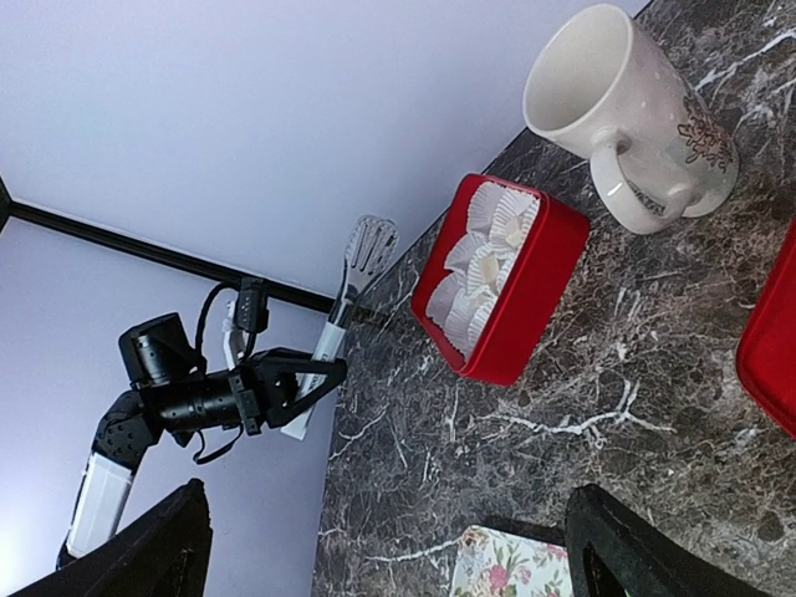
(1) Which side of the frame, right or left, holds the red box at (554, 245)?
Solution: right
(2) Would rotating the camera to the left push the mug further from the centre of view?
Solution: yes
(3) If this photo were flipped vertically, which side would the red box at (554, 245) be on, left or right?
Solution: right
(4) In the camera's view, which way, left or right, should the mug be pushed to move it toward the gripper?
Solution: left
